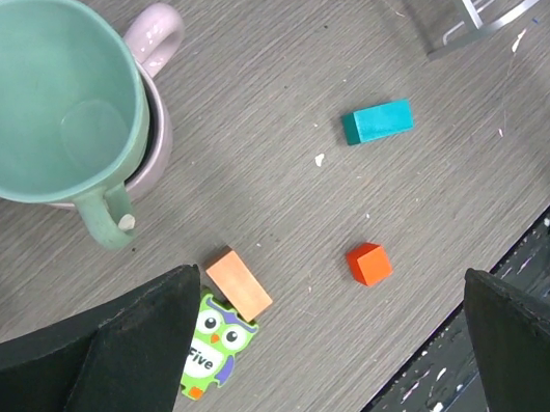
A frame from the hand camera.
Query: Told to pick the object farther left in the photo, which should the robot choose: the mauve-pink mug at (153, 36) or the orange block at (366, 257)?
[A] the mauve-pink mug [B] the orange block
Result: A
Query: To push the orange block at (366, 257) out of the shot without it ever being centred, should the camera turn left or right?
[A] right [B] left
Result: B
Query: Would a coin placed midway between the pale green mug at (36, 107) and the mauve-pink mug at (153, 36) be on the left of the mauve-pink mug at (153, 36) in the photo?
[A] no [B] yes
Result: B
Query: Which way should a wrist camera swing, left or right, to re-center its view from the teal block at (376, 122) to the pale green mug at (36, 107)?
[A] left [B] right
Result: A
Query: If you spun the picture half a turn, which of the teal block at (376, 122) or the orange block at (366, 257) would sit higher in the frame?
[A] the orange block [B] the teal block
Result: A
